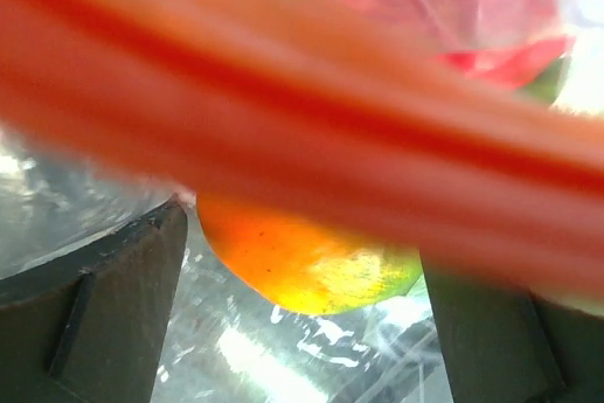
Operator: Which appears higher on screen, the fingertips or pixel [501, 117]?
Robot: pixel [501, 117]
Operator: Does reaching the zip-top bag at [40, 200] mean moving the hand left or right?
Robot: left
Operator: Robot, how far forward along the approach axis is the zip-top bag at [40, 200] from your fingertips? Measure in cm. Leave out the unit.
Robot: 0.6
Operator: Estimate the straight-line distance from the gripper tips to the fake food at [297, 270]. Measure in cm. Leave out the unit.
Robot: 2.0
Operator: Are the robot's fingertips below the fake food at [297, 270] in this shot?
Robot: no
